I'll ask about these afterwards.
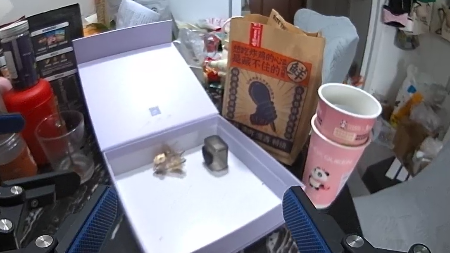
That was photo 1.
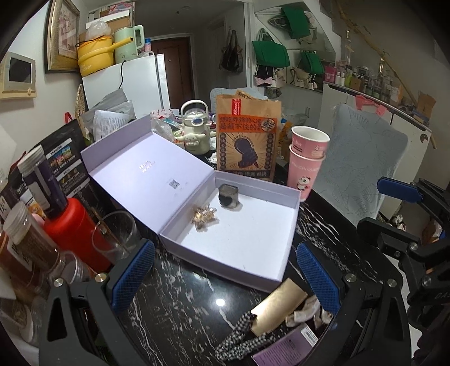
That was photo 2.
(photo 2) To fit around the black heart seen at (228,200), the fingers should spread 1.8 in.
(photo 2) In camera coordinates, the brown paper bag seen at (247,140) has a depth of 15.6 in.
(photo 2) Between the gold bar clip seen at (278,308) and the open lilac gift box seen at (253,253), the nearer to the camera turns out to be the gold bar clip.
